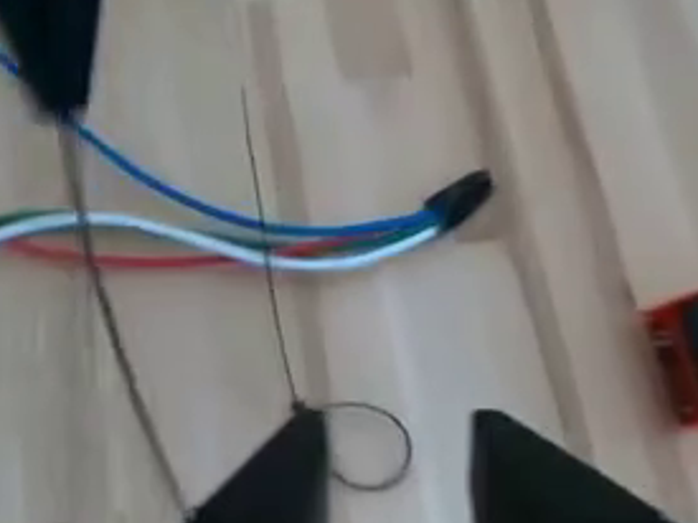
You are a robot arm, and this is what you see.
| distance from camera to the surface at (x=475, y=57) (cm) | 47.2 |
| lens-to-surface at (x=374, y=3) distance (cm) | 47.6 |
| closer to camera (the surface at (x=478, y=72) vs the surface at (x=26, y=6)) | surface at (x=26, y=6) |
| the surface at (x=625, y=417) camera range (cm) | 40.2 |
| the surface at (x=387, y=34) depth (from camera) (cm) | 46.9 |
| the surface at (x=26, y=6) → the surface at (x=387, y=34) length (cm) | 33.8 |
| the surface at (x=409, y=128) z distance from camera (cm) | 44.8 |
| dist the surface at (x=409, y=128) to the surface at (x=625, y=417) (cm) | 18.6 |
